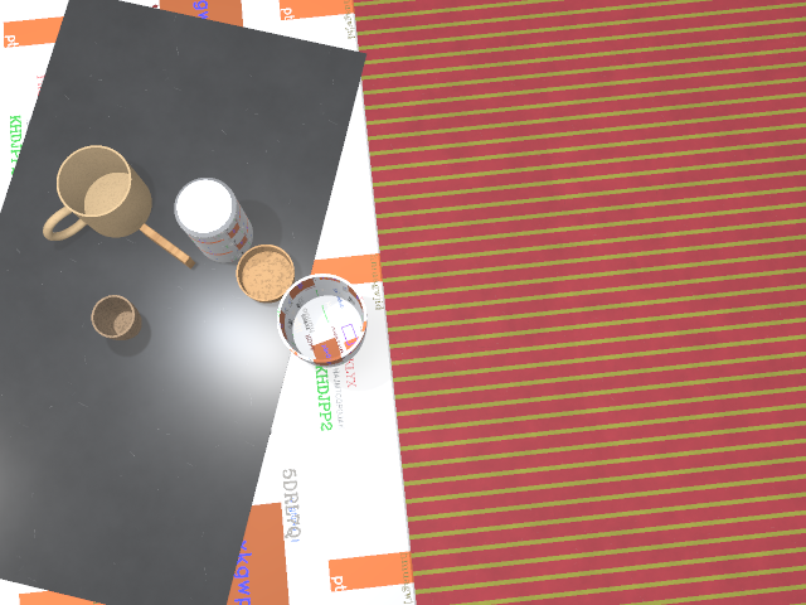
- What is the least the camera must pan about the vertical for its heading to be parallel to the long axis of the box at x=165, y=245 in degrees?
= 53
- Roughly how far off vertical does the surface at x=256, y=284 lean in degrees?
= 90
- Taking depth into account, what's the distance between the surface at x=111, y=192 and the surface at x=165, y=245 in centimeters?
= 10.7
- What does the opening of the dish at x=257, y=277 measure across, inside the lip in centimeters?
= 6.2
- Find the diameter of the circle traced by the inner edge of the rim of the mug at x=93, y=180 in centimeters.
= 7.8
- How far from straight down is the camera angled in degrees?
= 11
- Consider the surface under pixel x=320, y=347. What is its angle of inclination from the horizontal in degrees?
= 0
